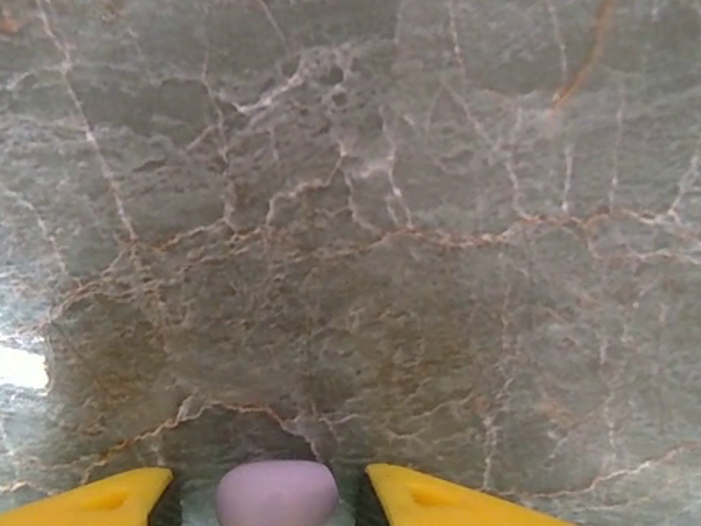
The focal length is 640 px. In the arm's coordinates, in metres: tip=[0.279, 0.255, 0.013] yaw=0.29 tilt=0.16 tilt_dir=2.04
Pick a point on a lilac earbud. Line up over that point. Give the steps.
Lilac earbud: pixel (272, 503)
Where the gripper would land: (269, 492)
Offset right in the picture ~ 0.001 m
Offset up in the picture ~ 0.003 m
Picture right, in the arm's axes = (cos(yaw), sin(yaw)) = (cos(0.29), sin(0.29)) = (0.958, 0.286)
Picture up, in the arm's axes = (-sin(yaw), cos(yaw)) = (-0.286, 0.958)
Move = offset right * picture right + offset up * picture up = 0.001 * (0.958, 0.286) + 0.003 * (-0.286, 0.958) = (0.000, 0.003) m
Target = tip + move = (0.279, 0.255) + (0.000, 0.003) = (0.279, 0.258) m
Distance to move = sqrt(0.000**2 + 0.003**2) = 0.003 m
Lined up before moving (within 0.02 m)? 0.003 < 0.02, so yes
